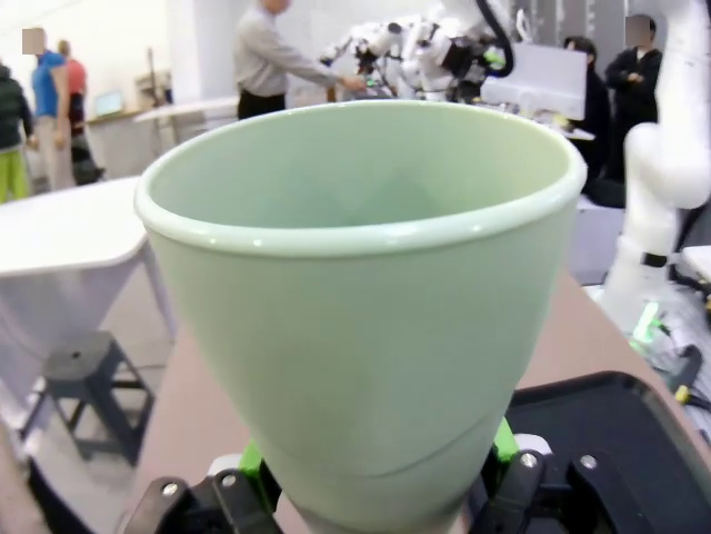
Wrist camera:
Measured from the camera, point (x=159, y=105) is 3.24 meters away.
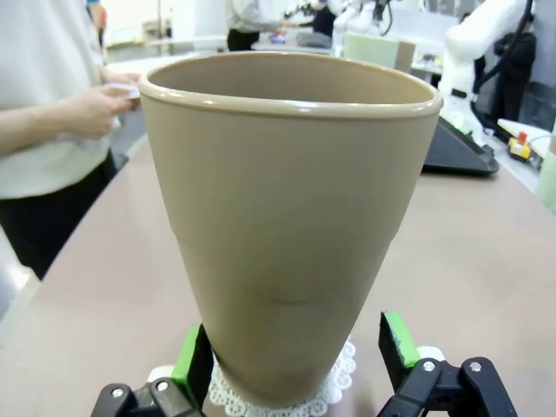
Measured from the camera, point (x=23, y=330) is 0.17 meters away.
